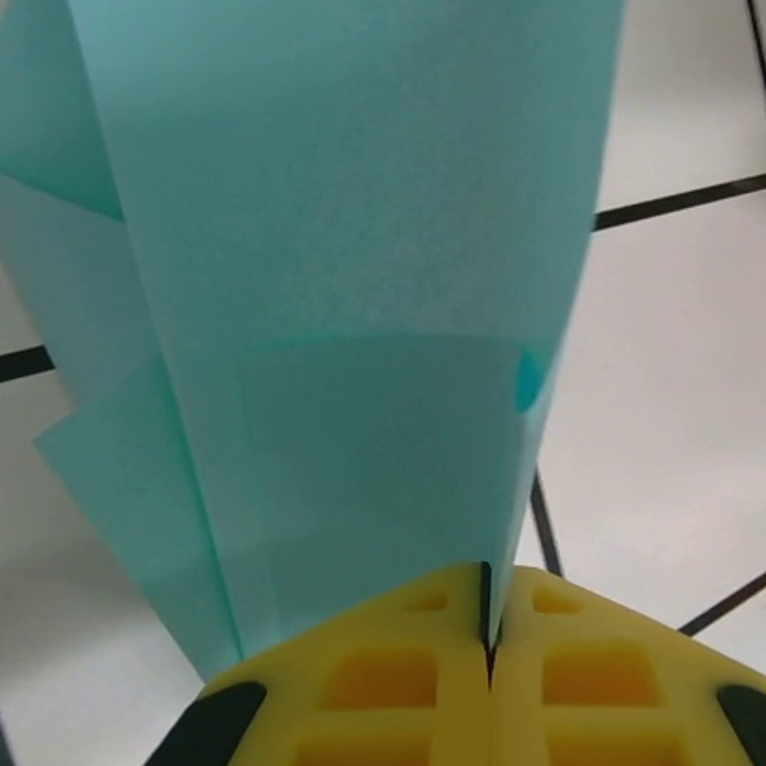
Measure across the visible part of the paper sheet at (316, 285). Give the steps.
Physical size ≈ 10.4 cm
Edge pixels: (17, 285), (577, 285)
Apparent size = 577 − 17 = 560 px
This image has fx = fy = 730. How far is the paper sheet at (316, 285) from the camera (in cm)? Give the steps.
Distance = focal length × physical size / apparent size = 730 × 10.4 / 560 = 13.6 cm
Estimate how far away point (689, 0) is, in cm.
18.0
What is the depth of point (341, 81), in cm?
13.2
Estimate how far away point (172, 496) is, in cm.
11.9
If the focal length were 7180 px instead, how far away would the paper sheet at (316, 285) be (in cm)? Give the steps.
Distance = focal length × physical size / apparent size = 7180 × 10.4 / 560 = 133.3 cm
